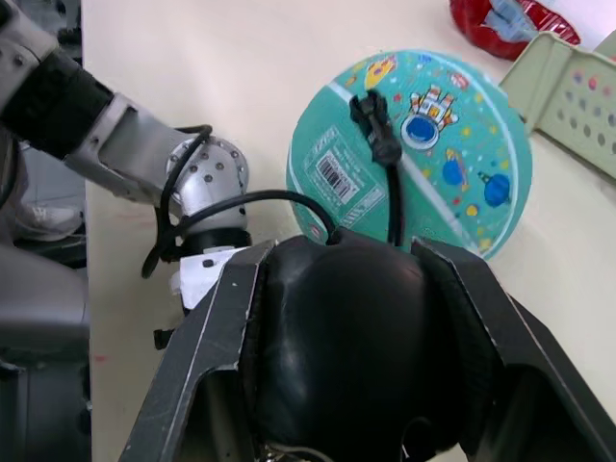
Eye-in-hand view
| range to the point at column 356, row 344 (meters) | 0.065 |
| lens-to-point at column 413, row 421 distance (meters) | 0.062 |
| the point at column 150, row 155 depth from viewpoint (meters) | 0.259 |
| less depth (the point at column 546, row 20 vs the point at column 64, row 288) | point at column 64, row 288 |
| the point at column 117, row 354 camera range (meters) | 0.248 |
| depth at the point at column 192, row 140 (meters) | 0.266 |
